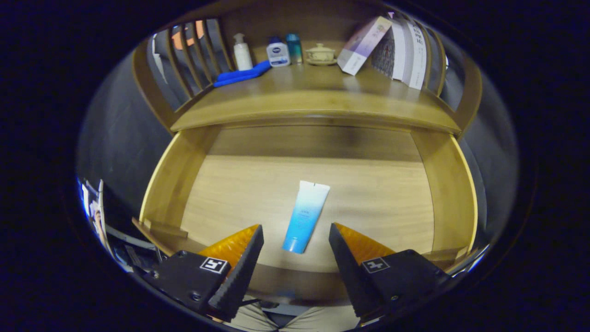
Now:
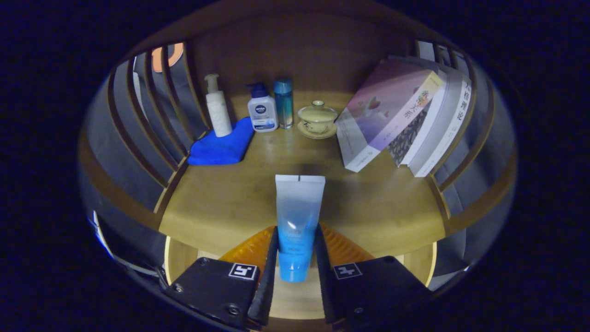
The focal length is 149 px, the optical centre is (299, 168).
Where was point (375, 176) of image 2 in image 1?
[369, 79]
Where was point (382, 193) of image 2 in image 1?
[375, 85]
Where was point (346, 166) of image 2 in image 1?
[343, 70]
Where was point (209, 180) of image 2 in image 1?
[232, 88]
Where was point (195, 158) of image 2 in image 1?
[221, 82]
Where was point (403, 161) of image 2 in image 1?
[394, 75]
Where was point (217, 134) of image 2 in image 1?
[240, 69]
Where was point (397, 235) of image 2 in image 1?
[398, 105]
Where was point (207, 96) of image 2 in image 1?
[234, 46]
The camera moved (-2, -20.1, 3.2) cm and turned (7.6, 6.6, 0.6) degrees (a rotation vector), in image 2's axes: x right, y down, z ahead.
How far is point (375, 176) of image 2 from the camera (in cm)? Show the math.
Same point in image 1: (369, 79)
Lens distortion: too large to triangulate
Depth ≈ 24.1 cm
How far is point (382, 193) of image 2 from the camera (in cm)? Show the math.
Same point in image 1: (375, 85)
Lens distortion: too large to triangulate
Depth ≈ 21.5 cm
